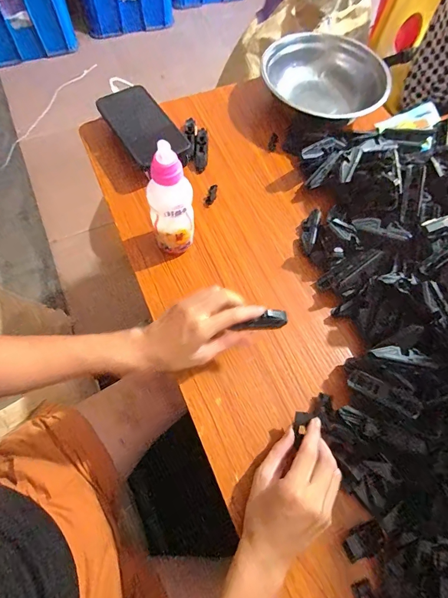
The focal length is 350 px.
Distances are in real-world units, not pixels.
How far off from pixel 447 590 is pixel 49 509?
1.433 feet

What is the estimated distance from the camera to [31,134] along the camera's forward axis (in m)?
1.48

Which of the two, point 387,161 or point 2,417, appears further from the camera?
point 2,417

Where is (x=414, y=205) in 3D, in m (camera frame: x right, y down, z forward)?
(0.238, -0.117, 0.436)

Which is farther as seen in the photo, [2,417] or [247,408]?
[2,417]

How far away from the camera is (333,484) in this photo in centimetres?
32.2

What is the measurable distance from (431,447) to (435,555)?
9.0 cm

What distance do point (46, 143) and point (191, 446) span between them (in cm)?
144.9

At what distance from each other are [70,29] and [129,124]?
5.644 ft

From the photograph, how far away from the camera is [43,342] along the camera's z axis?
1.187ft

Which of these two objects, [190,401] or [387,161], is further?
[387,161]

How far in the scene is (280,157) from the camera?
0.56 m

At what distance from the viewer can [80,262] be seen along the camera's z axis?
3.800 feet

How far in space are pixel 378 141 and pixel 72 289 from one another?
0.96m

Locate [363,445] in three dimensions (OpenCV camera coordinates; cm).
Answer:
(14.6, 15.4, 36.6)

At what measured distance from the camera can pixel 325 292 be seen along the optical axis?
45.4 centimetres

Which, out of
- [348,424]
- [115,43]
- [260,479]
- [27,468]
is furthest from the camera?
[115,43]

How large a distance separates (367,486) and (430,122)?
55.7cm

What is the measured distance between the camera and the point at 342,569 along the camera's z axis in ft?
1.09

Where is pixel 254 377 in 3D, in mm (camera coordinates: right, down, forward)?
(36, 93, 411)

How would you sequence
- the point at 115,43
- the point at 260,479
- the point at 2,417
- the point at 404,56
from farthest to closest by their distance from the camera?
the point at 115,43 > the point at 404,56 > the point at 2,417 > the point at 260,479

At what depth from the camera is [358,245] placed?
1.451 ft

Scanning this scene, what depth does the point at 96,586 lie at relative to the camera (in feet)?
1.35
